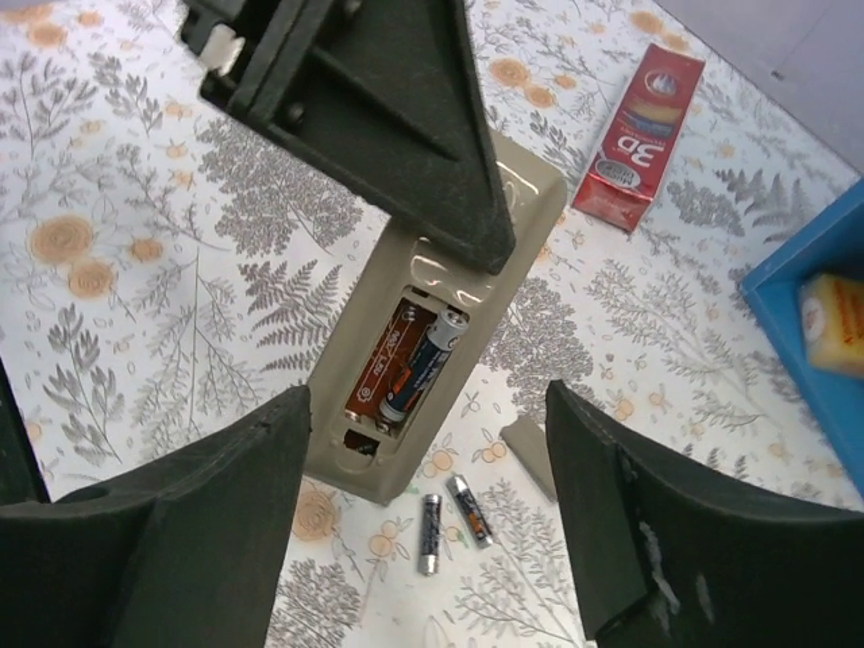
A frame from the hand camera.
Input: Which is closer to the gripper's jaws: the battery near (456, 486), or the red box near (623, 181)?
Output: The battery
